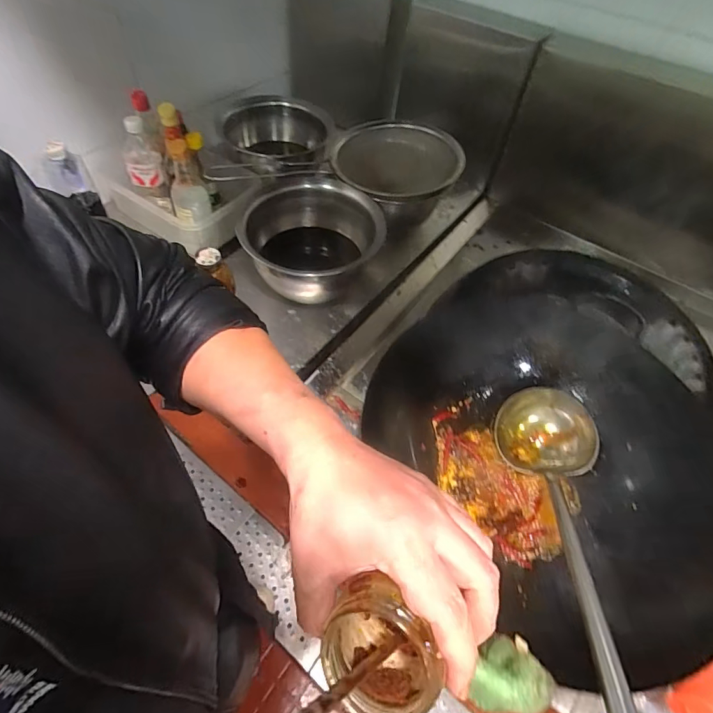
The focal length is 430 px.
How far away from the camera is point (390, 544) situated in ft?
0.768

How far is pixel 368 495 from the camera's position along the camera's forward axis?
247mm

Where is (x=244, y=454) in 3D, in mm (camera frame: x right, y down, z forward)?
(-387, 330, 1494)

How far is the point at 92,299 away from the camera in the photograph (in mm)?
256

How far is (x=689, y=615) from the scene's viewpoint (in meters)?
0.481

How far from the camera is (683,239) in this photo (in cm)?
109.9

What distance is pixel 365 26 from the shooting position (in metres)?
1.123

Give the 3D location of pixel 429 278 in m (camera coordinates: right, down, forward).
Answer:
(0.160, -0.175, 0.948)

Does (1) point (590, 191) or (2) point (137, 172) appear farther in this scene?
(1) point (590, 191)

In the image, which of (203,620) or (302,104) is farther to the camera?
(302,104)

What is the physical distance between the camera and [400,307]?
911mm

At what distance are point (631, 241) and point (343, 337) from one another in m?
0.883

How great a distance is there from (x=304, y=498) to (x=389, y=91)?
1497mm

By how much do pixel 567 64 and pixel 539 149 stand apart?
212 mm

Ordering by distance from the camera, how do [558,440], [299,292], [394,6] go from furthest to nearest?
[394,6] > [299,292] > [558,440]

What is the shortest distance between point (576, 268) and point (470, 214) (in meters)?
0.313

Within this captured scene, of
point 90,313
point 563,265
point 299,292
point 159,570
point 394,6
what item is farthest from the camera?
point 394,6

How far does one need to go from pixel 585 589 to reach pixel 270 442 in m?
0.394

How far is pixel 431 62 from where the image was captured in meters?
1.223

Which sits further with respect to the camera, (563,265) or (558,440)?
(563,265)

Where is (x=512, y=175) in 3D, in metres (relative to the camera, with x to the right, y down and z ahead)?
(0.417, -0.491, 1.135)

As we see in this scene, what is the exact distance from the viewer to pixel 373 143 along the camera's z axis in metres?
0.977

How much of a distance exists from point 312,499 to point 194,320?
0.531 ft
